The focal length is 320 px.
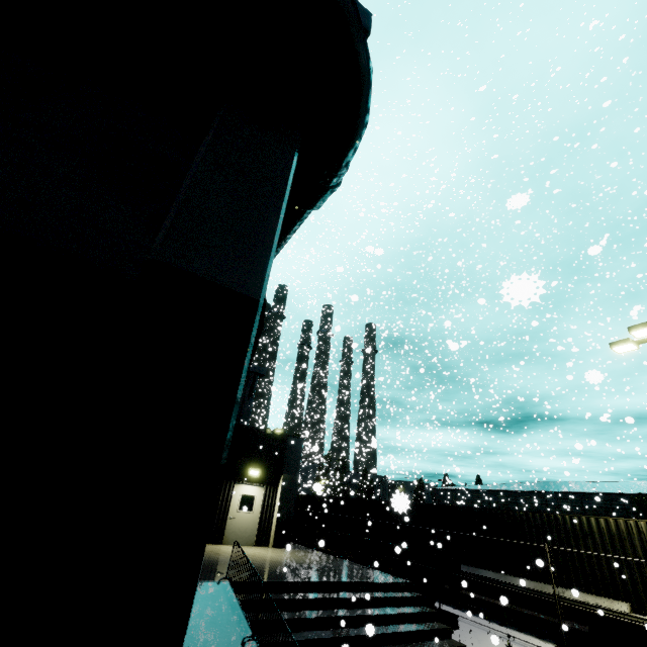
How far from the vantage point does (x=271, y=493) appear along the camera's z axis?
16.0 meters

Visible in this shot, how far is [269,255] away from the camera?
3178 mm

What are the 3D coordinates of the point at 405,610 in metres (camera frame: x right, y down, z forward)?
(2.49, 8.65, 9.77)

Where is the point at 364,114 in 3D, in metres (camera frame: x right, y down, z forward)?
(0.62, -3.15, 4.88)

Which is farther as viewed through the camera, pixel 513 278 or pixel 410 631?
pixel 410 631

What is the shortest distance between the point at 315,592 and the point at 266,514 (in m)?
6.85

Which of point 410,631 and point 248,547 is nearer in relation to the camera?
point 410,631

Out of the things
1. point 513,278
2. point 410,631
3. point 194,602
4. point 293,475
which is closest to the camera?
point 513,278

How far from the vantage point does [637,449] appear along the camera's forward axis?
16.2 m

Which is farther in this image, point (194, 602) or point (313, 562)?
point (313, 562)

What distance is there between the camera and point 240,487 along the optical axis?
15375 mm

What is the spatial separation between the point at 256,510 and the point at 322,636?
838 cm

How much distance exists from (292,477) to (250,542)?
3.29m

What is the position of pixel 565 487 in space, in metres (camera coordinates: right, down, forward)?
(31.41, 21.31, 41.97)

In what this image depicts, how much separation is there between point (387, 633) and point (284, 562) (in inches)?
179

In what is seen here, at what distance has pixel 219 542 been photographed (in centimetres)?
1410

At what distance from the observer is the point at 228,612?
7.08m

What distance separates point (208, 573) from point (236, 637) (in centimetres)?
295

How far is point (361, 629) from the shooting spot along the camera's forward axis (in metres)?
8.54

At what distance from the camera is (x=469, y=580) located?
47.8 feet

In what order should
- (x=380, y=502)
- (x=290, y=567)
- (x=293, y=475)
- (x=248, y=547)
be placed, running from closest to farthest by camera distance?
(x=290, y=567) < (x=248, y=547) < (x=293, y=475) < (x=380, y=502)

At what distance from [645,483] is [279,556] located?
50.9 meters

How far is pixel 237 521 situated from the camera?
48.5ft
